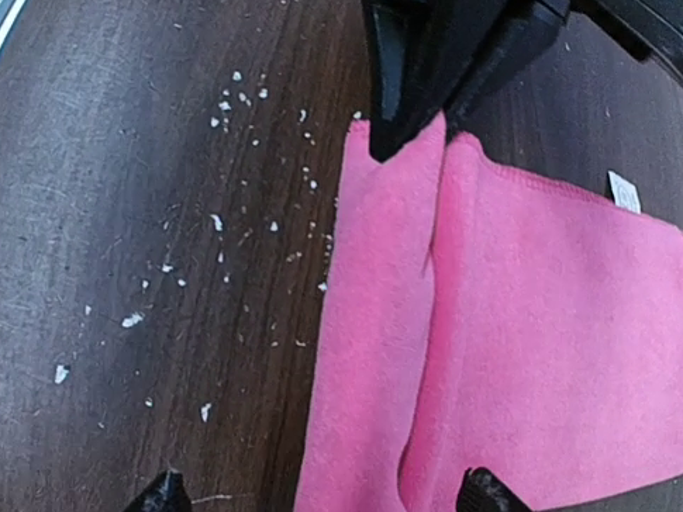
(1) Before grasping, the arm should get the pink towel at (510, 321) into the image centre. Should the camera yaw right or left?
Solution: Right.
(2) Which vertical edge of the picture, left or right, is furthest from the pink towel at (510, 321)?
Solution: Left.
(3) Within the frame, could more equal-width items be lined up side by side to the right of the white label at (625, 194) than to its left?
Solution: No.
